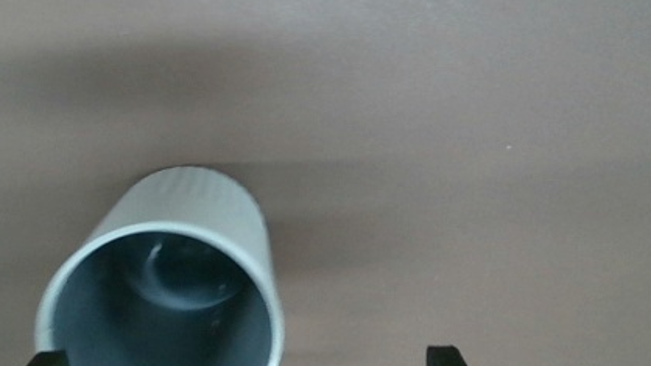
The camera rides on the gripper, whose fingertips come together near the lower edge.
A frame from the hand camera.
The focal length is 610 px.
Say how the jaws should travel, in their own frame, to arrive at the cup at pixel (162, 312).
5.0 cm left, then 4.1 cm down, then 13.1 cm forward

